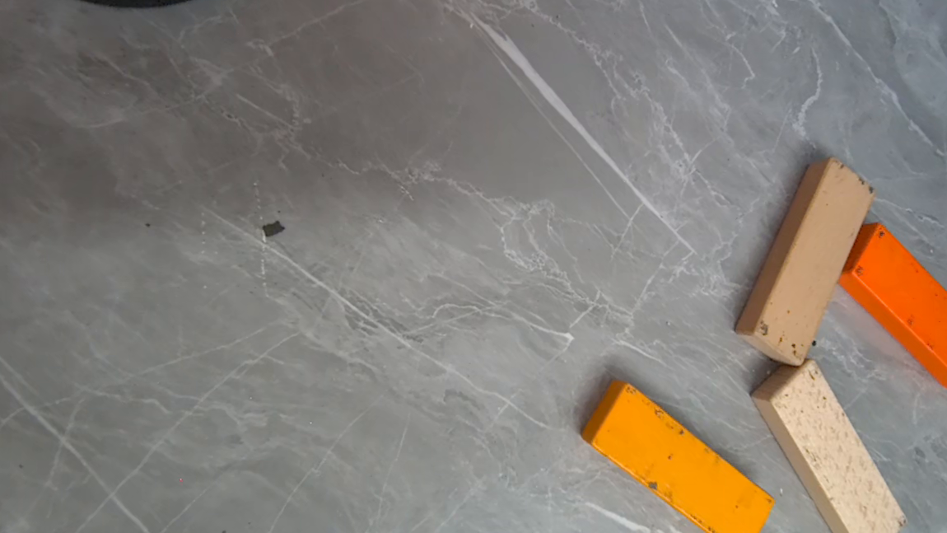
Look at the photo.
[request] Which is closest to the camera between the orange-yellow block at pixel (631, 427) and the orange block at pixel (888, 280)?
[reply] the orange-yellow block
